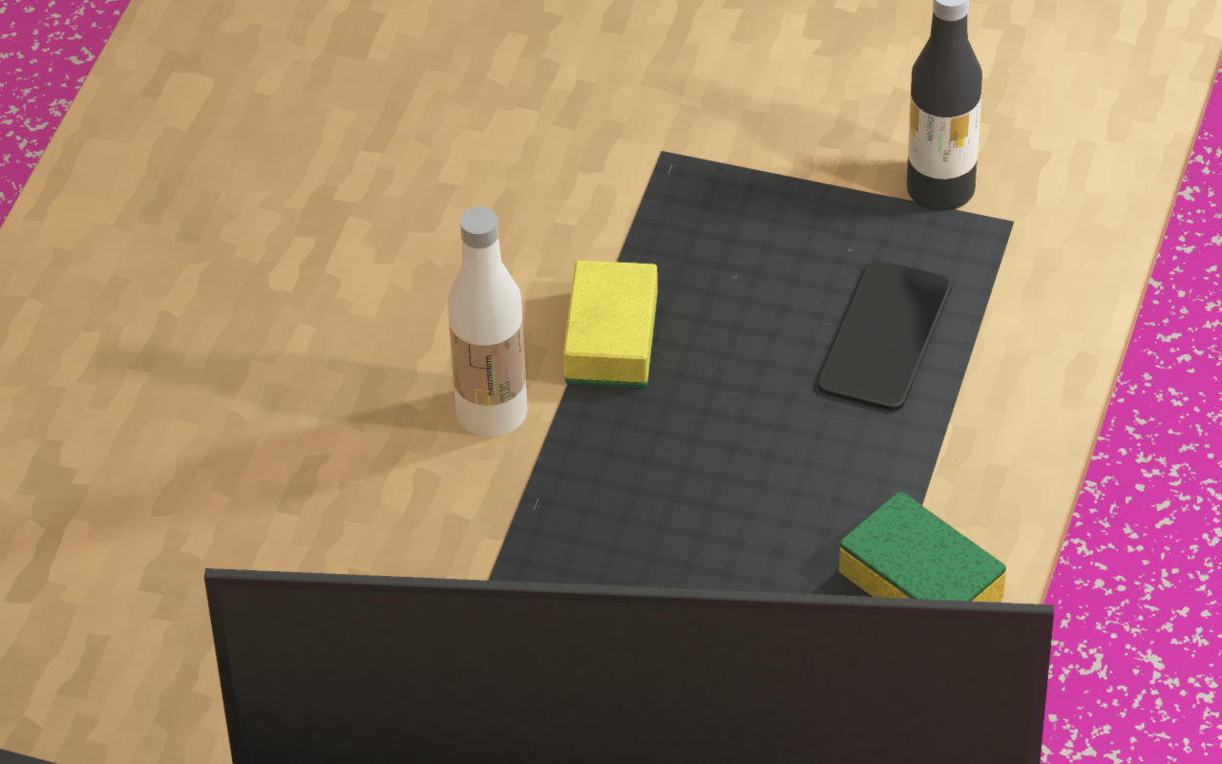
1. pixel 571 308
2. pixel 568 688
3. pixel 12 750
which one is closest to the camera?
pixel 568 688

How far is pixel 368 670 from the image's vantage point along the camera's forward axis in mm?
2918

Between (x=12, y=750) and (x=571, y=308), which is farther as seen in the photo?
(x=571, y=308)

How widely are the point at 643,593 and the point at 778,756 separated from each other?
0.653 feet

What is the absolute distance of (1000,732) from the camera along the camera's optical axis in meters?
2.92

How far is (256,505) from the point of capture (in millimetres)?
3459

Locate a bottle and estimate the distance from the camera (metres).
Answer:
[486, 332], 3.403 metres

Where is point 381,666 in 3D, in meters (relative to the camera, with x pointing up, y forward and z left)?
(-0.196, 2.913, 0.159)

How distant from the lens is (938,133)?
358.4 cm

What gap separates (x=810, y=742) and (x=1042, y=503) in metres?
0.56

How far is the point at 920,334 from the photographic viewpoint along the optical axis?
3552 millimetres

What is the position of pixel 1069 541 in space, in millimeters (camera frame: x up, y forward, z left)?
(-164, 4354, -474)

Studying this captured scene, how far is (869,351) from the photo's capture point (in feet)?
11.62

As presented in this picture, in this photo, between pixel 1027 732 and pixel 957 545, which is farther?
pixel 957 545

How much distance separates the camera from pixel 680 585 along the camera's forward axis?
3392mm

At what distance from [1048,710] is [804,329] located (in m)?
0.79

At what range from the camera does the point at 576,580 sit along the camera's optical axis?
3.40 metres

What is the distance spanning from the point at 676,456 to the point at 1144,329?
1.19 meters
